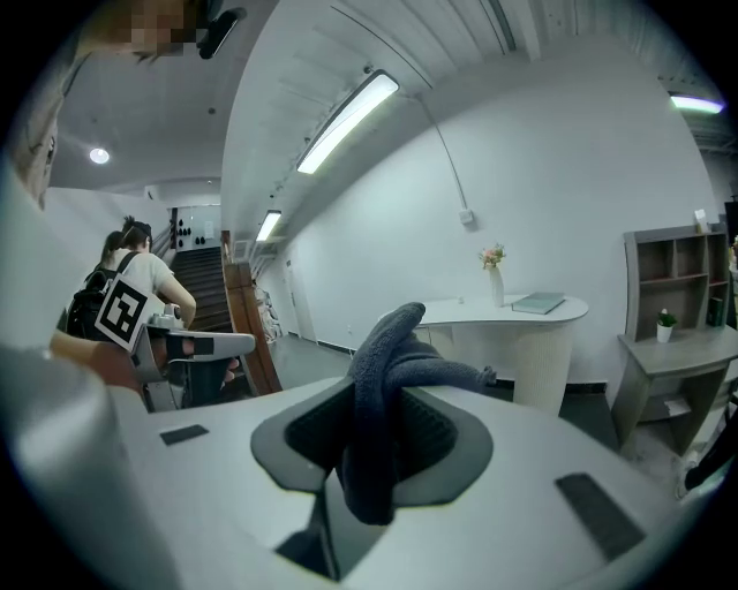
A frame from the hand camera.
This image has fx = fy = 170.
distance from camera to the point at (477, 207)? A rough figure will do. The depth is 1.0 m.
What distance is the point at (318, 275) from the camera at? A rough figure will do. Close to 2.7 m.
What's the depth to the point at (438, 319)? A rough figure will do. Roughly 0.9 m from the viewpoint.
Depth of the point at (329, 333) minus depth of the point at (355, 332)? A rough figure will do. Around 0.5 m deeper.
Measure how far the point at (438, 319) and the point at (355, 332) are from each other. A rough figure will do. About 1.6 m.
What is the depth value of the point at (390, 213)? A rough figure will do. 1.6 m or so.
